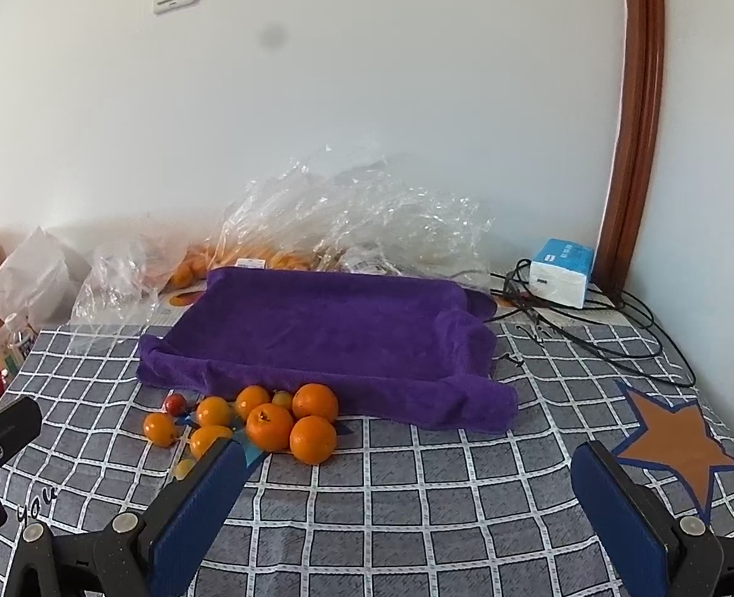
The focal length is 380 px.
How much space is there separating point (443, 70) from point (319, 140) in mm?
231

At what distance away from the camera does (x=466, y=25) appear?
49.2 cm

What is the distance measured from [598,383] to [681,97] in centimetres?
49.6

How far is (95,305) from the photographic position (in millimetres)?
466

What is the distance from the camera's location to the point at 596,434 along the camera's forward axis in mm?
297

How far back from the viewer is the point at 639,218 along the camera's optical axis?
1.830 feet

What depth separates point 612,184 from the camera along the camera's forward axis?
23.04 inches

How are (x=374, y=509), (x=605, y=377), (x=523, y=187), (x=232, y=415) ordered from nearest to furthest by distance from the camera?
(x=374, y=509)
(x=232, y=415)
(x=605, y=377)
(x=523, y=187)

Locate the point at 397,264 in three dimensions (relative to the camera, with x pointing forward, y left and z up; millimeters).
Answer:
(547, -43, 49)

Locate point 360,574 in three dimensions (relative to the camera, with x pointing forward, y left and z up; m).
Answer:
(0.206, 0.009, -0.181)

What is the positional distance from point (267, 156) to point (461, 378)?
48.5cm

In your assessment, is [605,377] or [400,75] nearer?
[605,377]

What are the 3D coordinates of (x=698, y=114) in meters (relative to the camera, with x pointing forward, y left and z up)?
(0.368, -0.488, 0.302)

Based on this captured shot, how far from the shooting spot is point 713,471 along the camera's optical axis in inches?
8.96

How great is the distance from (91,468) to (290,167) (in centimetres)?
52.0

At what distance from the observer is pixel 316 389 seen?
32.4 cm

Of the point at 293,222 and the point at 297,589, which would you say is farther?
the point at 293,222

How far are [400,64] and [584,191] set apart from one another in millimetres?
395

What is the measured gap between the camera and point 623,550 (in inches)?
2.31

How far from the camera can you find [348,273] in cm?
52.1

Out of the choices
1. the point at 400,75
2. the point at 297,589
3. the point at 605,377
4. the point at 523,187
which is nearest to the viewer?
the point at 297,589

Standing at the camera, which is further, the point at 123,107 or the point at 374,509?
the point at 123,107

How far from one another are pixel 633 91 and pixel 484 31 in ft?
0.91
